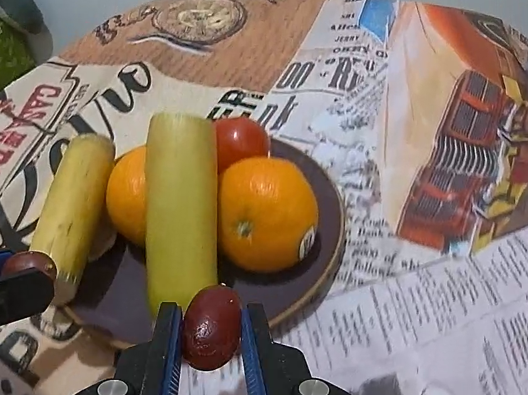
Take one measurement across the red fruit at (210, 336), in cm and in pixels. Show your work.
Actual span ≈ 2.7 cm
Opposite edges: (210, 370), (212, 286)
Span in the image = √((212 − 210)² + (370 − 286)²) = 84 px
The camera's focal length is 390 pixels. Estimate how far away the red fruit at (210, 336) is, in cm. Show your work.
Distance = focal length × actual span ÷ span in the image = 390 × 2.7 ÷ 84 = 12.5 cm
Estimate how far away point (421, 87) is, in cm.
31.4
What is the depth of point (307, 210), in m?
0.193
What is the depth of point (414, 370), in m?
0.168
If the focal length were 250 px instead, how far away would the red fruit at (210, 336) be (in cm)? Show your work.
Distance = focal length × actual span ÷ span in the image = 250 × 2.7 ÷ 84 = 8.0 cm
